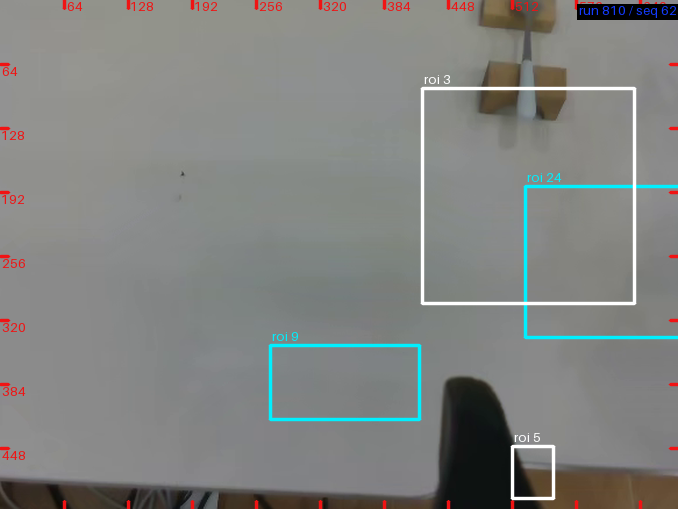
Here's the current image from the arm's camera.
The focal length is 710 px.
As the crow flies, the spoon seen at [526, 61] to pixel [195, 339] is 328 mm.
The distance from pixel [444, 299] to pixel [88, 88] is 340 mm.
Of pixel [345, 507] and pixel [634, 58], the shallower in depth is pixel [634, 58].
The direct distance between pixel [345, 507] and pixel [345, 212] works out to 977 mm.
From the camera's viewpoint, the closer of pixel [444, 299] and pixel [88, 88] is pixel [444, 299].
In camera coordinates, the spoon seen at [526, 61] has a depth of 557 mm.
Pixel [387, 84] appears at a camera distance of 600 mm.
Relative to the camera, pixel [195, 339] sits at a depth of 500 mm.
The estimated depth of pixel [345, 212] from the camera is 545 mm.
